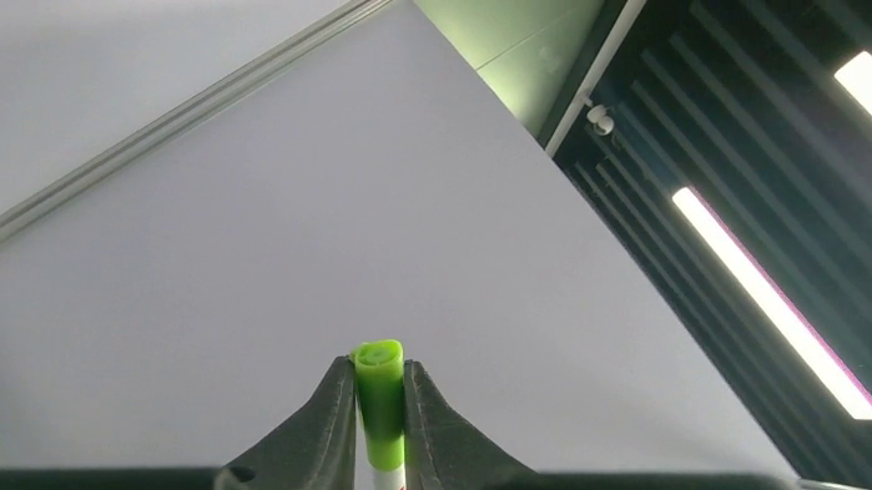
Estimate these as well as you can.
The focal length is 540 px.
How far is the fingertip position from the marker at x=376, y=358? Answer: ~1.4 cm.
